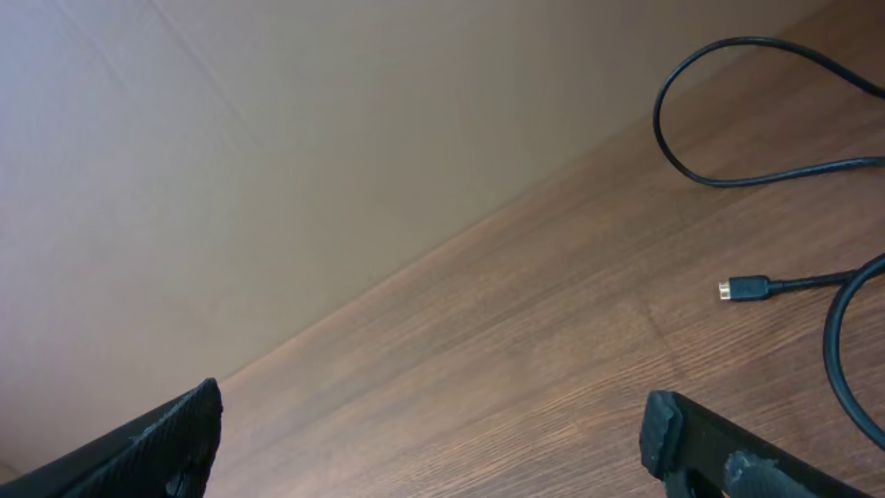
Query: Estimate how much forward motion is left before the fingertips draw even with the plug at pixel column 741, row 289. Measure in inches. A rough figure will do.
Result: 7 in more.
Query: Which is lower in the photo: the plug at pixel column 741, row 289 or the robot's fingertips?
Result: The robot's fingertips are lower in the photo.
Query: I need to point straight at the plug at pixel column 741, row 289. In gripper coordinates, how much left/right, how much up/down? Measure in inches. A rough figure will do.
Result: You'd move 8 in right and 3 in down.
